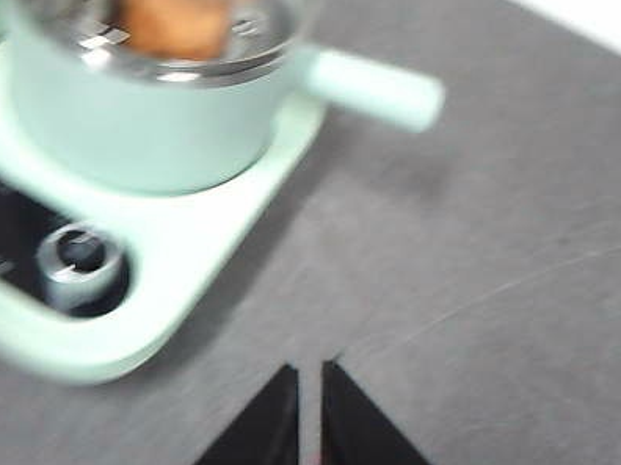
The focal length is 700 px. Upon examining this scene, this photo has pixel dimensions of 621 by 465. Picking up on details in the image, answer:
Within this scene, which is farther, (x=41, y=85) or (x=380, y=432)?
(x=41, y=85)

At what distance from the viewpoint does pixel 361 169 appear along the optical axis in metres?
0.515

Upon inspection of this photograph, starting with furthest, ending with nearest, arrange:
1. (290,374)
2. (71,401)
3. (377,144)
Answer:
(377,144) > (71,401) > (290,374)

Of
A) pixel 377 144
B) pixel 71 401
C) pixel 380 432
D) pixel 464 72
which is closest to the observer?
pixel 380 432

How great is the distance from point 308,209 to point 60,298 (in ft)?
0.646

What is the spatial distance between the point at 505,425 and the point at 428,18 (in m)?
0.390

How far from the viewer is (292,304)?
1.413 feet

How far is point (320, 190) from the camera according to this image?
493 mm

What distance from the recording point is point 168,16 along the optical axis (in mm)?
352

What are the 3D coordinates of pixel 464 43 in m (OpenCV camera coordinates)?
(0.142, -0.175, 0.648)

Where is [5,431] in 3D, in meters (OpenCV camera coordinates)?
(-0.146, 0.096, 0.342)

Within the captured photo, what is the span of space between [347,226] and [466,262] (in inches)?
3.43

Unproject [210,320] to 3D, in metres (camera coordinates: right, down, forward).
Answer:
(-0.058, 0.051, 0.409)

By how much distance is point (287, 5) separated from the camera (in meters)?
0.375

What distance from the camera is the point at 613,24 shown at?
27.75 inches

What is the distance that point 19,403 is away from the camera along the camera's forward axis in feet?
1.156

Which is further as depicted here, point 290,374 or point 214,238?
point 214,238

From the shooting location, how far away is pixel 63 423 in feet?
1.155

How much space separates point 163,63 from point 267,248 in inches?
6.62

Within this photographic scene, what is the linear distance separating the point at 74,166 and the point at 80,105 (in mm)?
46

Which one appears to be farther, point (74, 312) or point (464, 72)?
point (464, 72)

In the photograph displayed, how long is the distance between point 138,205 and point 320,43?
280 mm

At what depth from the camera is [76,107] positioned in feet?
1.098
